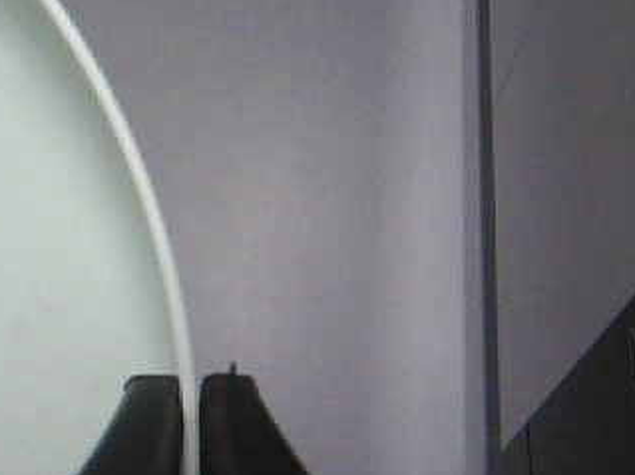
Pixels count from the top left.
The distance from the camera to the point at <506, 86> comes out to 125.1 centimeters.
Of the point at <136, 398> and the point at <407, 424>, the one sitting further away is the point at <407, 424>.
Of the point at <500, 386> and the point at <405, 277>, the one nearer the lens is the point at <500, 386>.
